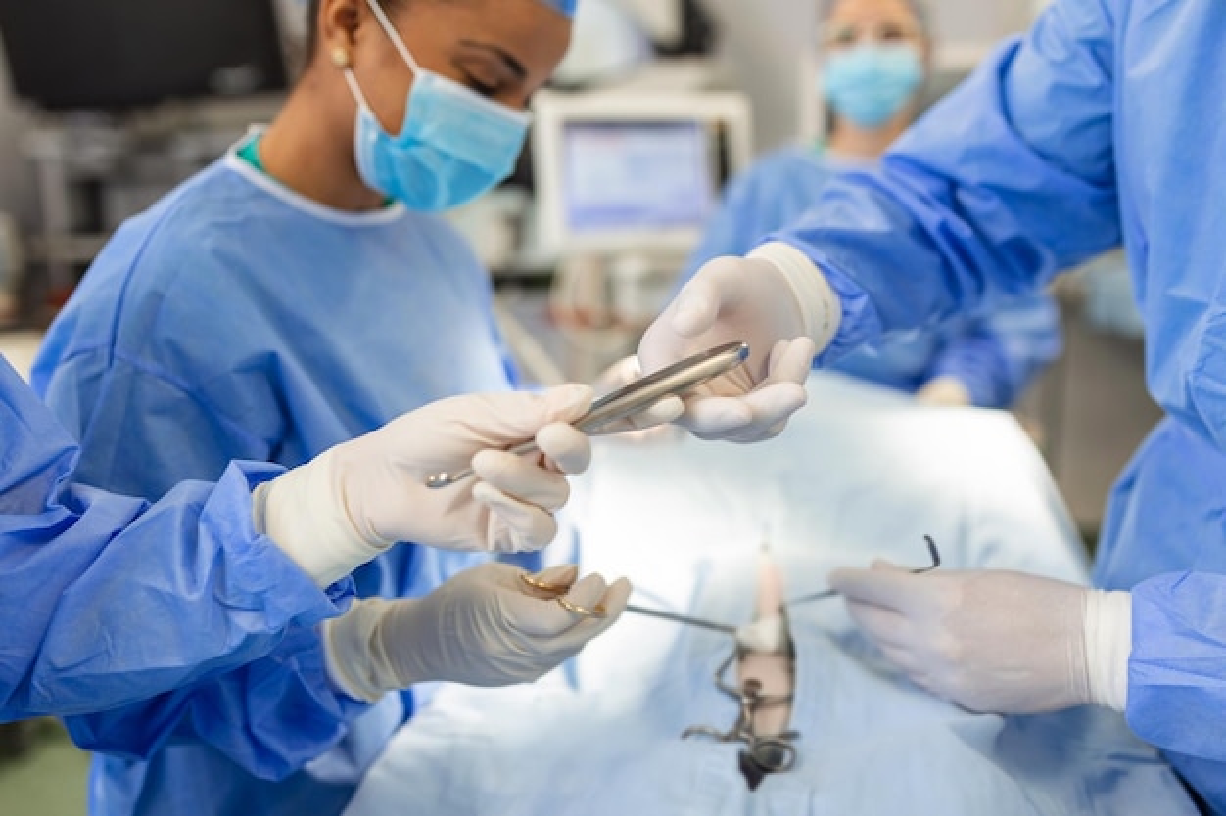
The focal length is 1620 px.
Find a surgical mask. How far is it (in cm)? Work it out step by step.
Location: (872, 81)
Endpoints: (827, 96), (921, 65)
Size in pixels = √((921 - 827)² + (96 - 65)²) = 99 px
True size ≈ 14.0 cm
Distance = focal length · true size / size in pixels = 1620 · 14.0 / 99 = 229.1 cm
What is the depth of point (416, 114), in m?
1.287
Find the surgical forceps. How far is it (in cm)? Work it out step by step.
Location: (633, 396)
Endpoints: (429, 486), (747, 349)
Size in pixels = √((747 - 429)² + (486 - 349)²) = 346 px
True size ≈ 20.3 cm
Distance = focal length · true size / size in pixels = 1620 · 20.3 / 346 = 95.0 cm
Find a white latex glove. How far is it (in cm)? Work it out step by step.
Location: (400, 496)
Endpoints: (263, 531), (588, 441)
Size in pixels = √((588 - 263)² + (531 - 441)²) = 337 px
True size ≈ 19.6 cm
Distance = focal length · true size / size in pixels = 1620 · 19.6 / 337 = 94.2 cm
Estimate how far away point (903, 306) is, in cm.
130.5
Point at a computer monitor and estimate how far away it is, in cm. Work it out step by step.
Location: (633, 167)
Endpoints: (537, 194), (749, 134)
Size in pixels = √((749 - 537)² + (194 - 134)²) = 220 px
True size ≈ 33.6 cm
Distance = focal length · true size / size in pixels = 1620 · 33.6 / 220 = 247.4 cm
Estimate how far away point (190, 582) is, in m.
0.930
